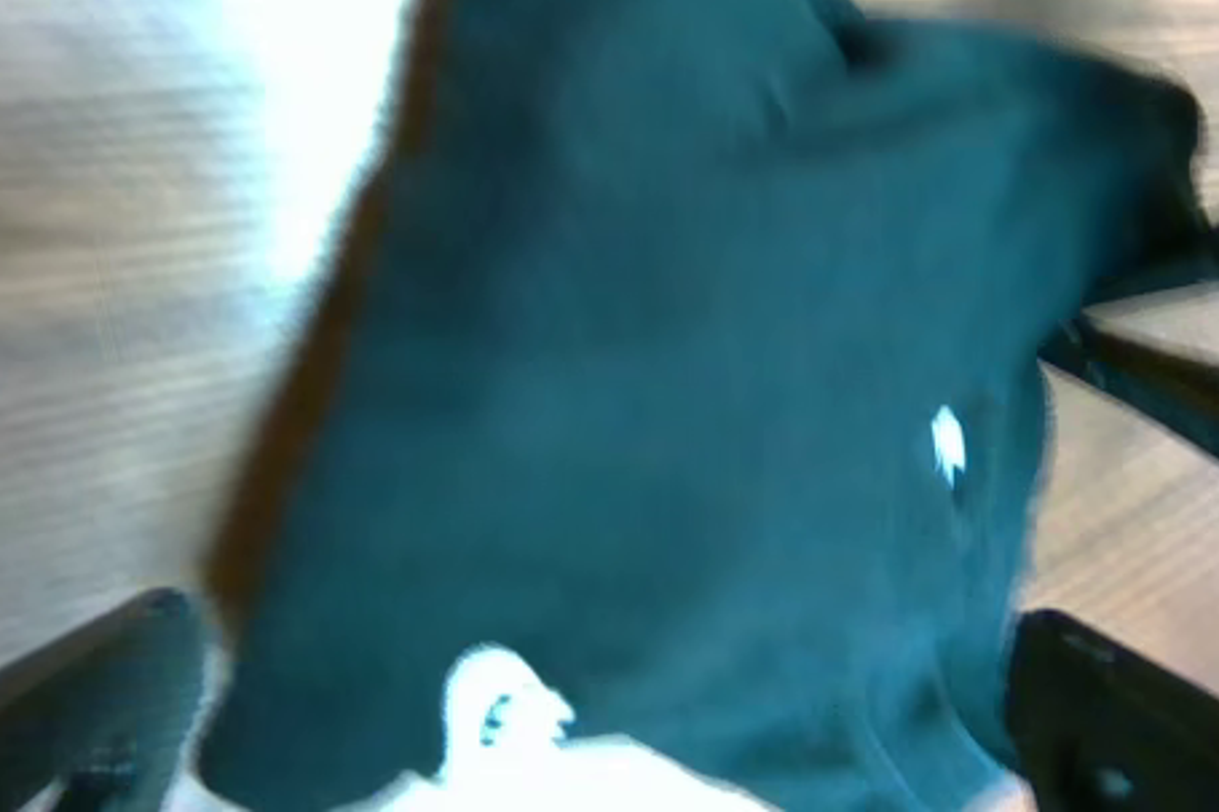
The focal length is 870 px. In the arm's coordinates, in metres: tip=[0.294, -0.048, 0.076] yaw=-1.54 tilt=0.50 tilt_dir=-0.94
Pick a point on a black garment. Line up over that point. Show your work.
Black garment: pixel (764, 207)
Going straight down, the gripper lands at: (451, 456)
Offset right in the image ≈ 0.062 m
Offset up in the image ≈ 0.043 m
Image right, in the arm's axes = (cos(yaw), sin(yaw)) = (cos(-1.54), sin(-1.54)) = (0.031, -1.000)
Image up, in the arm's axes = (-sin(yaw), cos(yaw)) = (1.000, 0.031)
Move = offset right · image right + offset up · image up = 0.062 · (0.031, -1.000) + 0.043 · (1.000, 0.031) = (0.045, -0.061) m
Target = tip + move = (0.294, -0.048) + (0.045, -0.061) = (0.339, -0.109) m
Length of the move = √(0.045² + (-0.061)²) = 0.076 m
Lined up before moving (within 0.02 m)? 0.076 ≥ 0.02, so no
